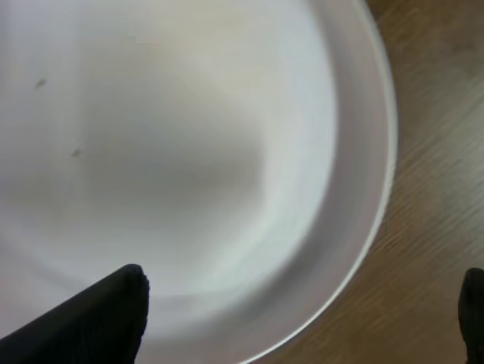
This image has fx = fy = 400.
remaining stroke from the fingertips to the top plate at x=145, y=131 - 8.1 cm
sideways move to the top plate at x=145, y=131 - 6.6 cm left
